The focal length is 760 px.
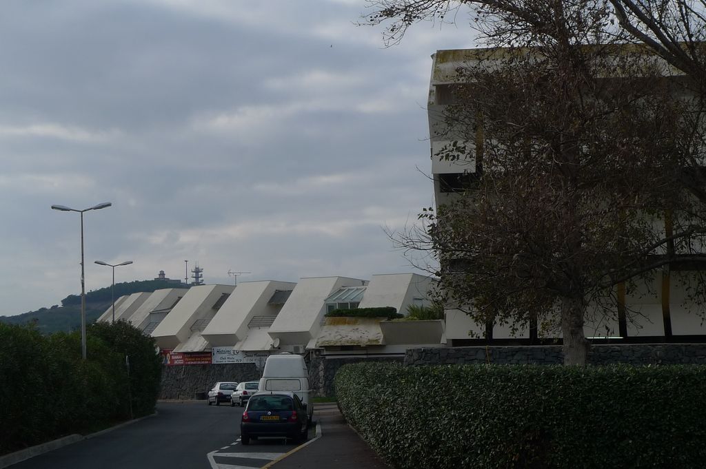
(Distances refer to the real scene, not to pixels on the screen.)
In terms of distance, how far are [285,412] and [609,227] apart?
11.4m

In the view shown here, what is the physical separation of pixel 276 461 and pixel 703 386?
8.95 metres

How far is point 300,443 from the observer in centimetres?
2148

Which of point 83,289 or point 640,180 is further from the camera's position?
point 83,289

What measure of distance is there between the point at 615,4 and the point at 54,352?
17825 mm

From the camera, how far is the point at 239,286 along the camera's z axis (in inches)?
2635

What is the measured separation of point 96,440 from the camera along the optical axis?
79.2 feet

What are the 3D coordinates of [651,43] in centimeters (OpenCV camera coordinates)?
(464, -298, 1184)

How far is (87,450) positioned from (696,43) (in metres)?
17.6

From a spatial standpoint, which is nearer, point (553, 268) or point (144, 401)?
point (553, 268)

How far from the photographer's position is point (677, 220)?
1433 centimetres

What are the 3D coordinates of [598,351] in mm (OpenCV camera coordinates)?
(7787, 3724, 24156)

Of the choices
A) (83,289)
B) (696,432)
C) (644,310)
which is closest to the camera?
(696,432)

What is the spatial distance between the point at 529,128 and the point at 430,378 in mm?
4459

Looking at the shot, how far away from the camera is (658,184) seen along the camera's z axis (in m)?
12.6

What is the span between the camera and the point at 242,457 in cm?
1741

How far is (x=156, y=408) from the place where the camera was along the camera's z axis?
44.9 metres

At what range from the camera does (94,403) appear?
2806cm

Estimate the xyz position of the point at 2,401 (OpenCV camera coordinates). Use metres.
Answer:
(-8.18, 3.91, 17.73)

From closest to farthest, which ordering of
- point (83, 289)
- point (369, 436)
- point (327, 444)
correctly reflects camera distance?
point (369, 436)
point (327, 444)
point (83, 289)

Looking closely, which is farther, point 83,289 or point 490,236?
point 83,289

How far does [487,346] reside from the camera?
25219 millimetres

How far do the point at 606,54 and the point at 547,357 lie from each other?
44.8 feet
